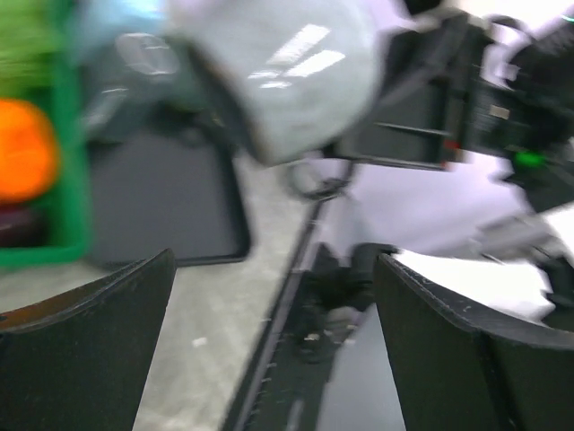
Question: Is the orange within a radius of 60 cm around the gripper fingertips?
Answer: yes

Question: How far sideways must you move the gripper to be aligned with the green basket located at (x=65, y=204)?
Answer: left: 18.3 cm

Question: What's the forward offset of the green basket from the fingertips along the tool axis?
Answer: ~11.3 cm

